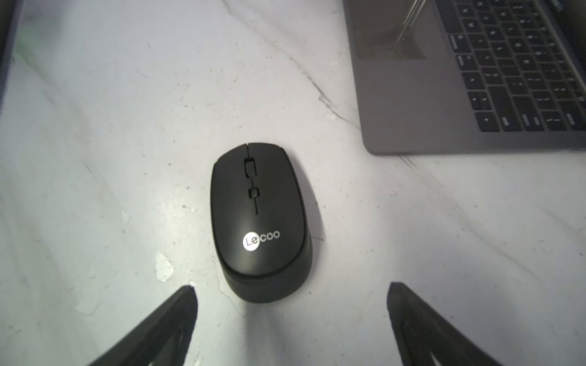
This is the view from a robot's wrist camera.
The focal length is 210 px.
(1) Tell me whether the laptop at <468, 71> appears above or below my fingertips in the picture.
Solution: Above
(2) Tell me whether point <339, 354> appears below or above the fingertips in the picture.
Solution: Below
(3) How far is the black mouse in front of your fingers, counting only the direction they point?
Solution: Approx. 34 mm
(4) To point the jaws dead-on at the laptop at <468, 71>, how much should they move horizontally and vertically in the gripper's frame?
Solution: Right 158 mm; up 86 mm
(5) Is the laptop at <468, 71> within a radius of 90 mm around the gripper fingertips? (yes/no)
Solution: No
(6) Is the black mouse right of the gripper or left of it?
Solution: Left
